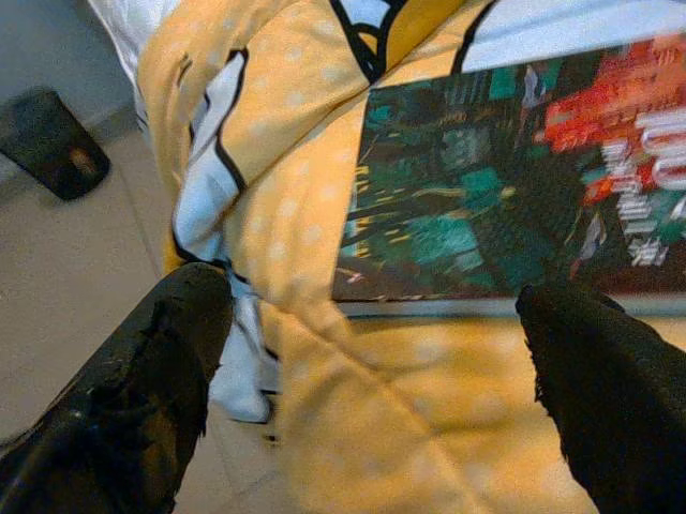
**Question:** Which is the more distant of the spot at pixel (397, 418) and the spot at pixel (488, 85)?
**Answer:** spot at pixel (488, 85)

**Question:** Which is the more distant of the spot at pixel (504, 492) and the spot at pixel (301, 59)?
**Answer:** spot at pixel (301, 59)

**Question:** Which is the more distant of the spot at pixel (210, 289) and the spot at pixel (546, 75)?
**Answer:** spot at pixel (546, 75)

**Question:** Let me check the distance from the spot at pixel (504, 492) to the spot at pixel (397, 418). In cm, please. Round it. Just the number.
**Answer:** 5

**Question:** Give the depth of the spot at pixel (489, 21) relative to the camera. In cm, please. Round it. Just the number.
**Answer:** 26

**Question:** Distance of the spot at pixel (301, 59) relative to the spot at pixel (488, 85) in cm? Round it. Just the number.
**Answer:** 11

